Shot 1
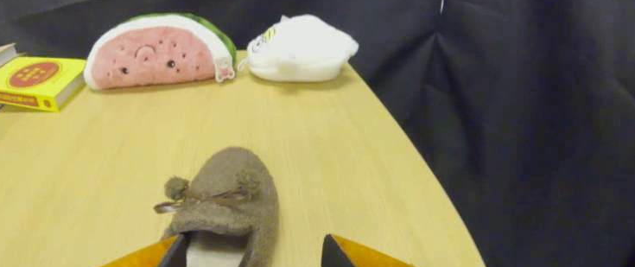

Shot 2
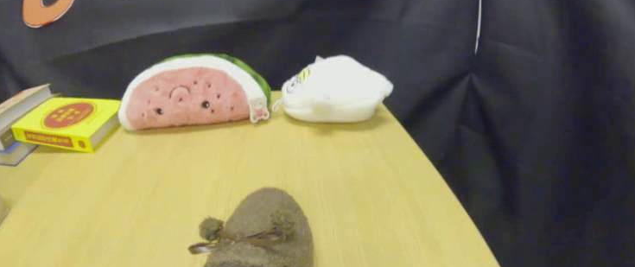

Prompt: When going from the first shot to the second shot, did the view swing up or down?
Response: up

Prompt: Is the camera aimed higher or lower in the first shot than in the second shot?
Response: lower

